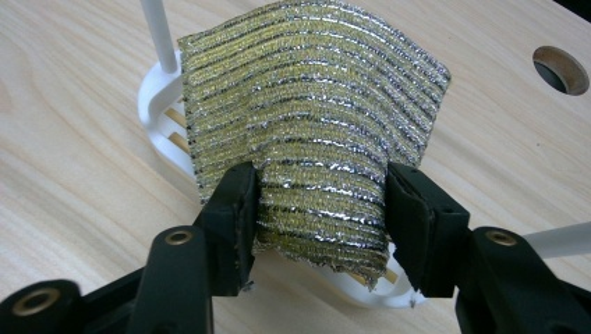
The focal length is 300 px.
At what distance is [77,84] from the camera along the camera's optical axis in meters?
0.17

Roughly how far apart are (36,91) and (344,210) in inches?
6.98

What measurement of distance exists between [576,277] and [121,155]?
0.859 feet

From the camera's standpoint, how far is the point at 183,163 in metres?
0.14

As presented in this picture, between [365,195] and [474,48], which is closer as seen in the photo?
[365,195]

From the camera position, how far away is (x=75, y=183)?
145 millimetres

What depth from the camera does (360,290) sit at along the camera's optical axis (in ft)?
0.44

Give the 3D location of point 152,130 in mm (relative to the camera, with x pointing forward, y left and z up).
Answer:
(137, 64, 17)

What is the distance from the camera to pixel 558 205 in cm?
19.3

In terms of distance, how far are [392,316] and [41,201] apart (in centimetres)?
17.6

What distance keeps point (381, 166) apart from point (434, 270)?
0.107ft

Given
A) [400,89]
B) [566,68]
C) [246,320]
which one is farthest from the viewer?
[566,68]

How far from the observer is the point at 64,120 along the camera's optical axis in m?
0.16

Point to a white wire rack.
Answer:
(156, 95)

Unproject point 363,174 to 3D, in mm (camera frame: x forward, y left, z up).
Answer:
(88, -20, -2)

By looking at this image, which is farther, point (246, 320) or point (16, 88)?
point (16, 88)

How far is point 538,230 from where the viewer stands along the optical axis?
7.19 inches

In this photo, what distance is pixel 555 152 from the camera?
21.1 centimetres
